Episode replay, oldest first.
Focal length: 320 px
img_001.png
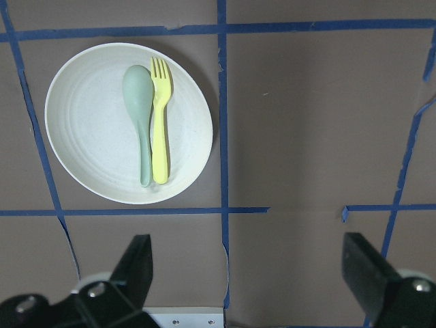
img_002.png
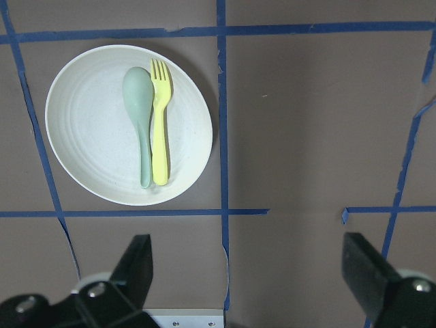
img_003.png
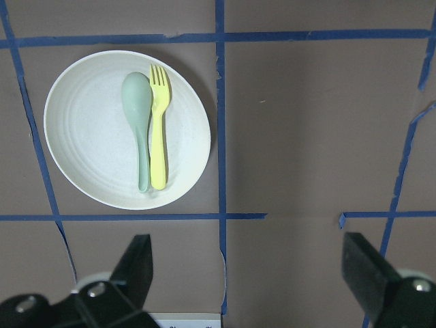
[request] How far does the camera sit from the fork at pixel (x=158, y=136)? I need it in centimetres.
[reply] 39.4
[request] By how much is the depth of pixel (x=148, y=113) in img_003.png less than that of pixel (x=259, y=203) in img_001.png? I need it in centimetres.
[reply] 6.8
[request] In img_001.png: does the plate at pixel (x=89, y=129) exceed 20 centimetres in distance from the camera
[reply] yep
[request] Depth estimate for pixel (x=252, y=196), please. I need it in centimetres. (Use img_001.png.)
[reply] 44.4
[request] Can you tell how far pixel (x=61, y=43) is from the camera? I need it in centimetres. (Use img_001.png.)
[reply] 36.6
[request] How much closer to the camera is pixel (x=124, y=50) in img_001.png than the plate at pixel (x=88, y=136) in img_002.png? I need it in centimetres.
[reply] 5.5
